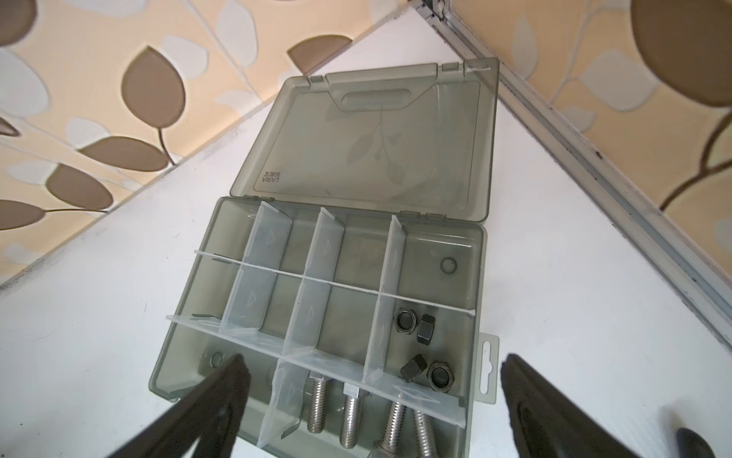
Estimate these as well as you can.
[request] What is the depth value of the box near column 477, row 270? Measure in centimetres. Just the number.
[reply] 20.1
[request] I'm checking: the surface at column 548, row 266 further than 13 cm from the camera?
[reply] Yes
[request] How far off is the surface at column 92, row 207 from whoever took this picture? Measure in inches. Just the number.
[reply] 17.5
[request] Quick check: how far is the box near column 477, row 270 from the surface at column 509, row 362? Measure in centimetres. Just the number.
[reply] 11.6
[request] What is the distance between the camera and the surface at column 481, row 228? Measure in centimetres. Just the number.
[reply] 20.6
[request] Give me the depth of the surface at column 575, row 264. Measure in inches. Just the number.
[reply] 8.7
